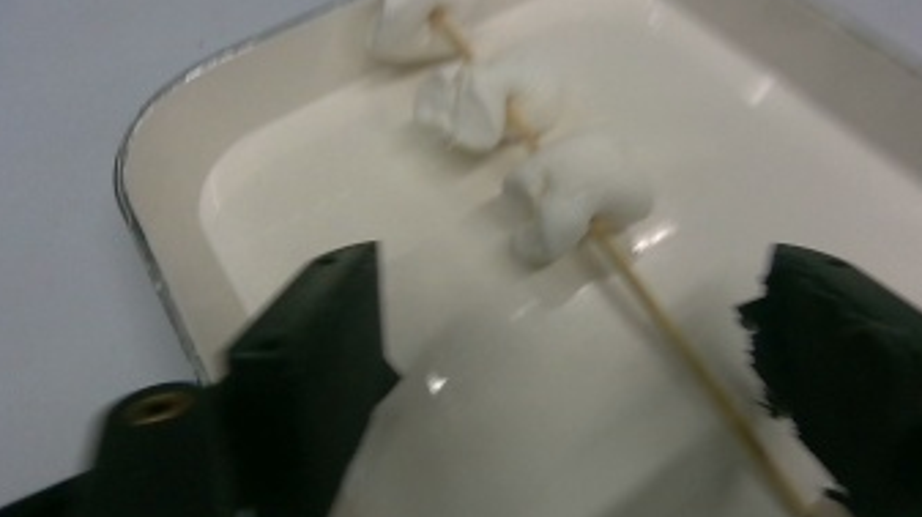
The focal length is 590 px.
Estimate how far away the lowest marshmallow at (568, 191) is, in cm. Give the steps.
Physical size ≈ 1.9 cm
Edge pixels: (547, 145), (587, 232)
Apparent size = √((587 − 547)² + (232 − 145)²) = 96 px
Depth = focal length × physical size / apparent size = 590 × 1.9 / 96 = 11.7 cm
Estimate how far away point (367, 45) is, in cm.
14.5
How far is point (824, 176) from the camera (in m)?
0.132
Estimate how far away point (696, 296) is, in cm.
11.7
